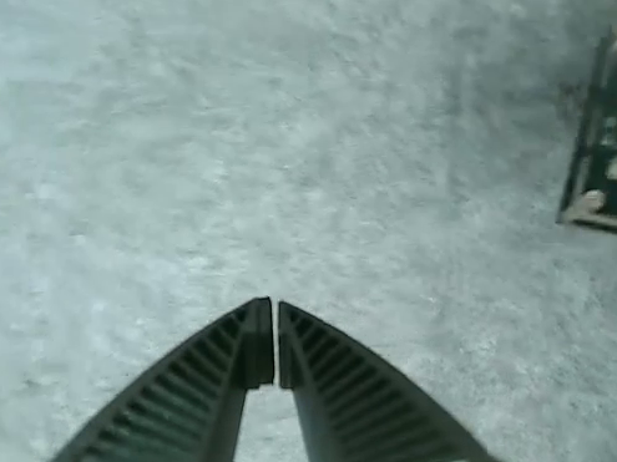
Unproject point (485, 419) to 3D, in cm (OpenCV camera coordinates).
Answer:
(7.4, 7.8, 23.8)

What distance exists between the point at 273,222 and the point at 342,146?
0.154 ft

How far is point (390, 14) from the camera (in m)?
0.23

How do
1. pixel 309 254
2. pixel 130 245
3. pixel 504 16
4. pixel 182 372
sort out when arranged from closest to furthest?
pixel 182 372 < pixel 504 16 < pixel 309 254 < pixel 130 245

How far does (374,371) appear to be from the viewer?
0.340 feet

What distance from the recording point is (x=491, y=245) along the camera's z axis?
231 mm

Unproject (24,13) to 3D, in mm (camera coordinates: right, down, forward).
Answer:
(-143, -110, 280)

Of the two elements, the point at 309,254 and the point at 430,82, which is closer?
the point at 430,82

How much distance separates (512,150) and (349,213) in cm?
7.1

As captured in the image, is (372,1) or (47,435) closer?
(372,1)

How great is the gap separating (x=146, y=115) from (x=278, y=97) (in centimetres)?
6.7

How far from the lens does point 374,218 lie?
24.4 centimetres

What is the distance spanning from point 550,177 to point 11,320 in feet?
0.91

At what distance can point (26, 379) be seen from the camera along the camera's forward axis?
0.31 metres

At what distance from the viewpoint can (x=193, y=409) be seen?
0.09m

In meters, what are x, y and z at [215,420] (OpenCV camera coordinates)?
(-0.015, 0.031, 0.092)

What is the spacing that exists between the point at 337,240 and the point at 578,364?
10.9cm

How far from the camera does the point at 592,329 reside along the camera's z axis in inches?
8.78

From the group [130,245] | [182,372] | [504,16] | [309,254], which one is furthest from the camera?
[130,245]

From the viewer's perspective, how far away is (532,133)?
222mm

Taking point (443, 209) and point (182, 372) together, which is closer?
point (182, 372)

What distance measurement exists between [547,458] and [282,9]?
21.8cm

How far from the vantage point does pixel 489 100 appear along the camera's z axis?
22.5cm
